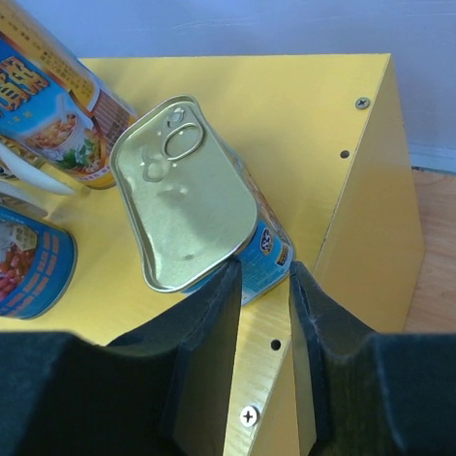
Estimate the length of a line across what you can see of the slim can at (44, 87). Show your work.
Real span: about 6.2 cm
Edge pixels: (1, 136), (72, 56)
Span in pixels = sqrt((72 - 1)^2 + (136 - 56)^2) = 107 px
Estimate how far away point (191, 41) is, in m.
0.534
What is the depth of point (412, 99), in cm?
47.3
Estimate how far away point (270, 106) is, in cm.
23.3
